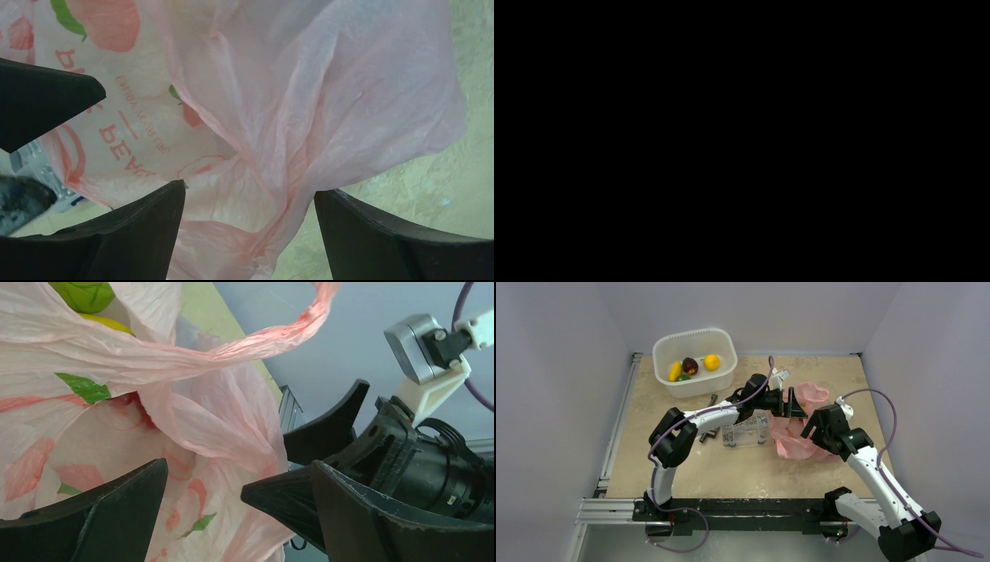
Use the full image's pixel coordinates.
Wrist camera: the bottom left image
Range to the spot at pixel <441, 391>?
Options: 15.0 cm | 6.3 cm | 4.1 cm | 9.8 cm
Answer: 15.0 cm
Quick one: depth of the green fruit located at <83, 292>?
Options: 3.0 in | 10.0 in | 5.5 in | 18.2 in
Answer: 10.0 in
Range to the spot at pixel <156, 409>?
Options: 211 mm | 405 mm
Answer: 211 mm
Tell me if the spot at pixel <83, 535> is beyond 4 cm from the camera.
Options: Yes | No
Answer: Yes
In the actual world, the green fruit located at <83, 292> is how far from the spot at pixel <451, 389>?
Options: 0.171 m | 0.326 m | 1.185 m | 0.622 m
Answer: 0.326 m
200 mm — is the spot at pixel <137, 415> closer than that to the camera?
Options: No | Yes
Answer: No
